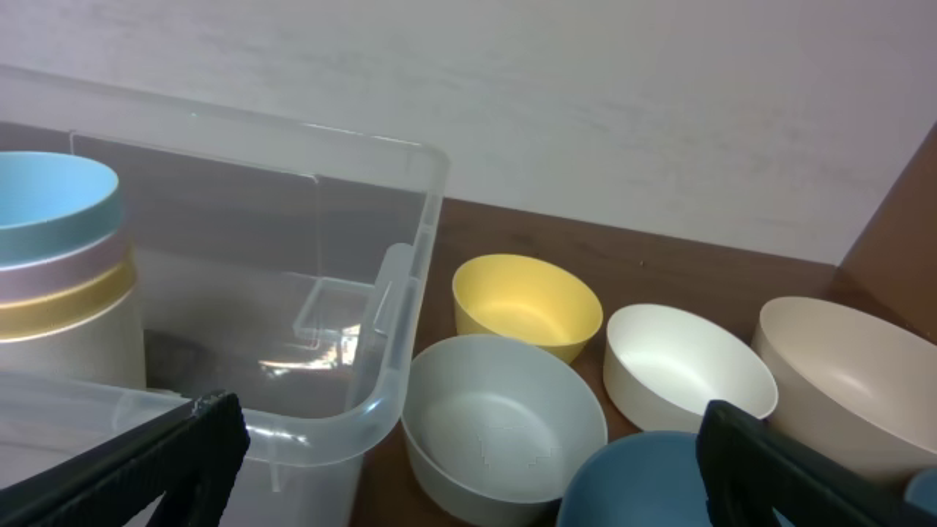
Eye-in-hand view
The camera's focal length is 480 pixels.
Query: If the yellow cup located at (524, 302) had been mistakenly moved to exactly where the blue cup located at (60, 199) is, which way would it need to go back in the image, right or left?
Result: right
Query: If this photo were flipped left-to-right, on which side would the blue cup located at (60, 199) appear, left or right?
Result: right
